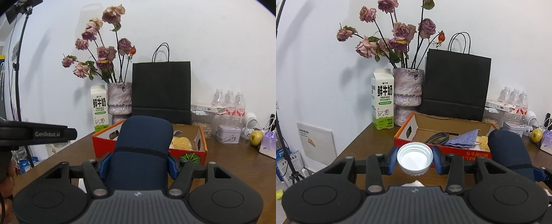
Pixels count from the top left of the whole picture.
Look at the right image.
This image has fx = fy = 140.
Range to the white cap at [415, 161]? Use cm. The white cap at [415, 161] has a depth from the camera of 13.1 cm.
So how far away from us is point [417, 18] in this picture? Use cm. The camera sees point [417, 18] at a depth of 53.7 cm.
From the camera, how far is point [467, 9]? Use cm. In this image, the depth of point [467, 9] is roughly 48.8 cm.
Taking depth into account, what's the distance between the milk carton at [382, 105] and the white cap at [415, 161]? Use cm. The real-world distance between the milk carton at [382, 105] and the white cap at [415, 161] is approximately 39.9 cm.
